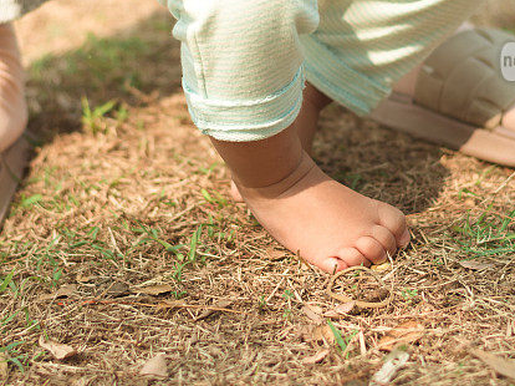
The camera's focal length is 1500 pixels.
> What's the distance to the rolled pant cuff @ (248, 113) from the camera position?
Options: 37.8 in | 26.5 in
37.8 in
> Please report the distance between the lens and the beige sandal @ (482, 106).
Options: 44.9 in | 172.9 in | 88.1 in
44.9 in
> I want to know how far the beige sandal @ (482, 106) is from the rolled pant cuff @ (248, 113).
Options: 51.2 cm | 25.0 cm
25.0 cm
